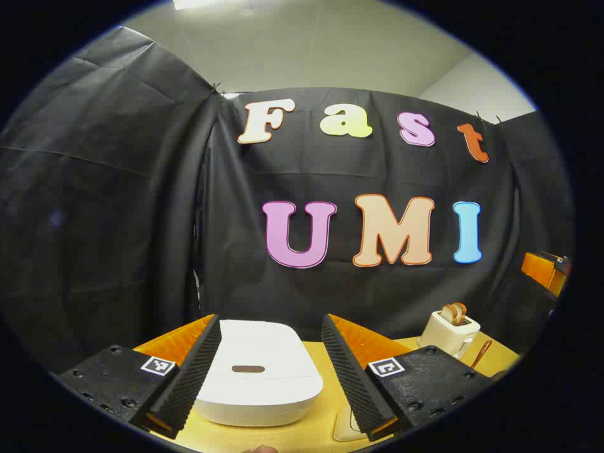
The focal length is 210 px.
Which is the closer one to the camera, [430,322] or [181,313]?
[430,322]

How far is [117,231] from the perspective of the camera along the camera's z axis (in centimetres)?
39.5

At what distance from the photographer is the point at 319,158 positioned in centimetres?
85.1

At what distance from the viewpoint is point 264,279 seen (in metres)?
0.830

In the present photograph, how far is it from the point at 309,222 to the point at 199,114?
0.845m

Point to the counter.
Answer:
(311,433)

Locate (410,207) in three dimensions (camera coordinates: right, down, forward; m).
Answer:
(0.473, -0.093, 0.780)

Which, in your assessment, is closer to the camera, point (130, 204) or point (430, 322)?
point (130, 204)

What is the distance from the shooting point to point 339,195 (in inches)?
32.23

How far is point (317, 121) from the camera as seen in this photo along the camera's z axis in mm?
881

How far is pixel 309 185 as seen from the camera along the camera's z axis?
2.775 ft

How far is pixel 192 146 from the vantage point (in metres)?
0.755

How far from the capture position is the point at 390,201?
2.600ft

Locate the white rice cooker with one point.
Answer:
[258, 377]

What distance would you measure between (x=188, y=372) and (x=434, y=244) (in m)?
0.950

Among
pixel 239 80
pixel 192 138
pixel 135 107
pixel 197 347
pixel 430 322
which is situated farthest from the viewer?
pixel 239 80

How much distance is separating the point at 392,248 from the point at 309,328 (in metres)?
0.521

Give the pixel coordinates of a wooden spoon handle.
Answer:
(480, 355)

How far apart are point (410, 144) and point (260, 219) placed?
2.756 feet

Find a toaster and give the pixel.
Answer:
(449, 333)

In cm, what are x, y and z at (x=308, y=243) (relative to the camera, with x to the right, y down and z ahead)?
(2.8, 8.1, 82.4)
